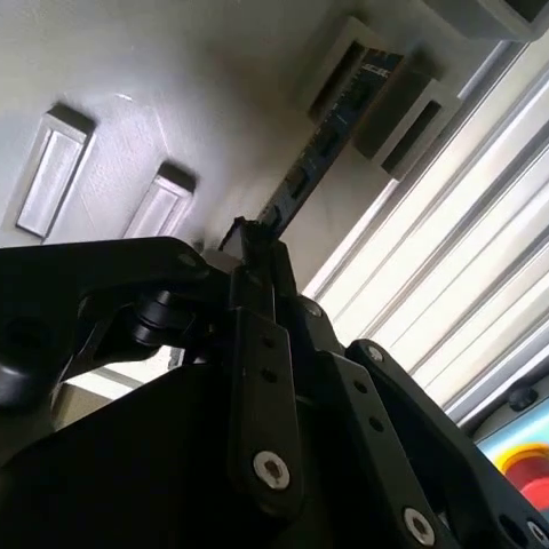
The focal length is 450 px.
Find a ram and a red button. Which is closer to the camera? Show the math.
Ram: pixel (327, 127), depth: about 15.0 cm
Red button: pixel (539, 469), depth: about 24.3 cm
Depths: 15.0 < 24.3
Closer to the camera: ram
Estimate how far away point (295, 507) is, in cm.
6.0
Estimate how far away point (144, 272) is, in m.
0.10
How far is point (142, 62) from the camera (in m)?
0.17
